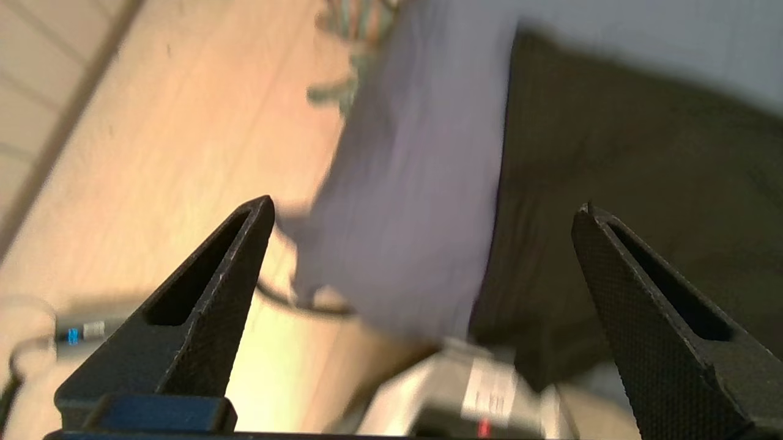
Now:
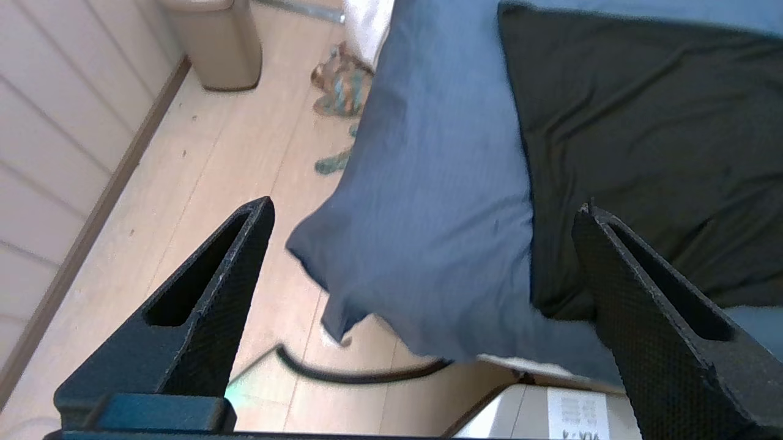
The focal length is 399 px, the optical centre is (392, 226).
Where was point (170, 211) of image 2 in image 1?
[151, 114]
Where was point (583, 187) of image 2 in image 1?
[542, 245]
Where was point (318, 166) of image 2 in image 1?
[310, 92]
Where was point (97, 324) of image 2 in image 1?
[76, 220]
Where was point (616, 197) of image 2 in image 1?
[568, 260]
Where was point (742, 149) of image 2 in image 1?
[694, 232]
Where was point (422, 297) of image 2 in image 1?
[379, 309]
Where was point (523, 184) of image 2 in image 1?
[490, 233]
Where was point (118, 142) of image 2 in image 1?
[94, 27]
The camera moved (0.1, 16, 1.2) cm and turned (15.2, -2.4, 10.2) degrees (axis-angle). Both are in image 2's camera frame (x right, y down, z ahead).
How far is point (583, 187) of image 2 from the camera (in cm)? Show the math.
Same point in image 1: (542, 245)
Lens distortion: small
Corrected for the turn = (542, 245) rotated by (-15.2, 2.4, -10.2) degrees = (579, 325)
Shift in y = 325 - 187 = 138 px
Pixels from centre = 325 - 226 = 99 px
Depth = (focal length · move down - pixels from centre · move ahead) / shift = (399 · 16 - 99 · 1.2) / 138 = (6384 - 118.8) / 138 = 6265.2 / 138 = 45.4 cm
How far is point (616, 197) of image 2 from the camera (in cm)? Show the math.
Same point in image 1: (568, 260)
Lens distortion: small
Corrected for the turn = (568, 260) rotated by (-15.2, 2.4, -10.2) degrees = (611, 336)
Shift in y = 336 - 197 = 139 px
Pixels from centre = 336 - 226 = 110 px
Depth = (focal length · move down - pixels from centre · move ahead) / shift = (399 · 16 - 110 · 1.2) / 139 = (6384 - 132) / 139 = 6252 / 139 = 45.0 cm
